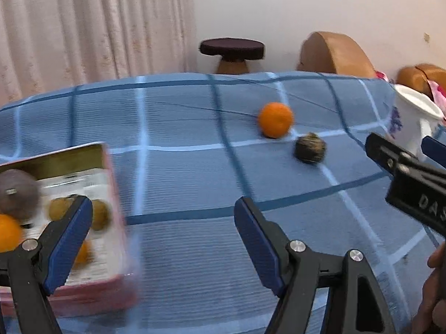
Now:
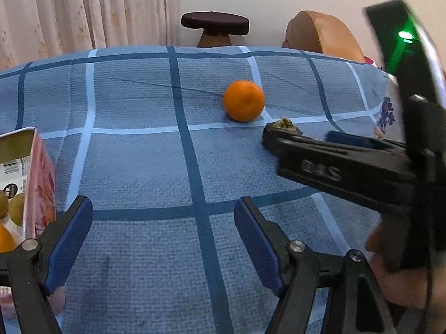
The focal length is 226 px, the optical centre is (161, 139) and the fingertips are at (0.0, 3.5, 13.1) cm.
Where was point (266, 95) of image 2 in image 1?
[293, 115]
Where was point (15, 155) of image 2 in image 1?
[78, 168]
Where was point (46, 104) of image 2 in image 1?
[99, 124]
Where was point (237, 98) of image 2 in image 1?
[270, 118]
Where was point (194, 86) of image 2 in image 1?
[232, 109]
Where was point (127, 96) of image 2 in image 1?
[176, 118]
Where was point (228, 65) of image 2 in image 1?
[260, 90]
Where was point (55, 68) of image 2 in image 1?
[106, 92]
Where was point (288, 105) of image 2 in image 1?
[312, 122]
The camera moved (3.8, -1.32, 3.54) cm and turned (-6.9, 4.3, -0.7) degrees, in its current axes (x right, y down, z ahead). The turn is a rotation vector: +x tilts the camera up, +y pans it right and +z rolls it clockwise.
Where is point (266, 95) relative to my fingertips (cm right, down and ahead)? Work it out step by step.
Match in image 1: (293, 115)
Lens distortion: too large to triangulate
Depth ≈ 26.4 cm
Right of the camera ≈ 13.4 cm
Down from the camera ≈ -5.6 cm
From the fingertips = (right, down, depth) − fingertips = (13.4, -5.6, 26.4) − (0.0, 3.5, 13.1) = (13.4, -9.1, 13.3) cm
Is that point where the fingertips would close? no
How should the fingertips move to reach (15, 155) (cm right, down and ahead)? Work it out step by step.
Match in image 1: (78, 168)
Lens distortion: too large to triangulate
Depth ≈ 19.3 cm
Right of the camera ≈ -14.7 cm
Down from the camera ≈ 1.6 cm
From the fingertips = (right, down, depth) − fingertips = (-14.7, 1.6, 19.3) − (0.0, 3.5, 13.1) = (-14.7, -1.9, 6.2) cm
Is that point where the fingertips would close? no
